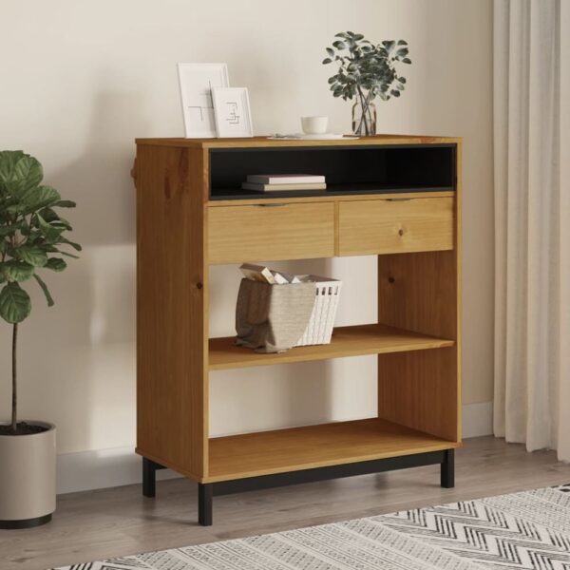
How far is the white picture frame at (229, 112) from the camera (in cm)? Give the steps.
Edge pixels: (232, 87), (232, 137)
Physical size ≈ 15.3 cm
Size in the image = 137 − 87 = 50 px
Focal length ≈ 1830 px
Distance from the camera = focal length × physical size / size in the image = 1830 × 15.3 / 50 = 560.0 cm
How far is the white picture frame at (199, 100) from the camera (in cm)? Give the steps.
Edge pixels: (203, 63), (203, 137)
Physical size ≈ 22.5 cm
Size in the image = 137 − 63 = 74 px
Distance from the camera = focal length × physical size / size in the image = 1830 × 22.5 / 74 = 556.4 cm
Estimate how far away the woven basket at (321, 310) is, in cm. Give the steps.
Edge pixels: (319, 276), (319, 344)
Physical size ≈ 21.1 cm
Size in the image = 344 − 276 = 68 px
Distance from the camera = focal length × physical size / size in the image = 1830 × 21.1 / 68 = 567.8 cm
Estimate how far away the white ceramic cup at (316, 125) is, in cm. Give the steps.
Edge pixels: (301, 125), (327, 125)
Physical size ≈ 8.1 cm
Size in the image = 327 − 301 = 26 px
Distance from the camera = focal length × physical size / size in the image = 1830 × 8.1 / 26 = 570.1 cm
